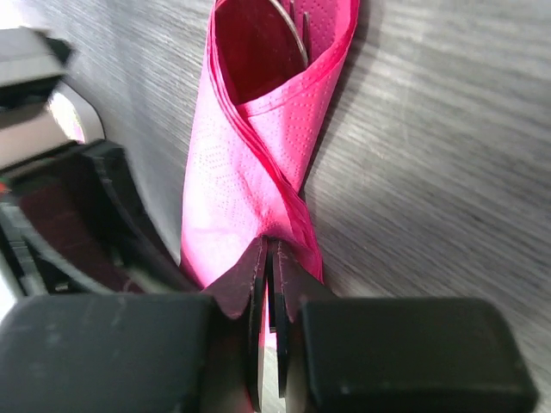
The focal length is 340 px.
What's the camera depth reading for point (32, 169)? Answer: 156 millimetres
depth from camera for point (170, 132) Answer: 189 millimetres
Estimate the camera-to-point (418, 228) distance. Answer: 99 millimetres
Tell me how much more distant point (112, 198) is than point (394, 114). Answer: 93 millimetres
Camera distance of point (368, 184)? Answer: 106 millimetres
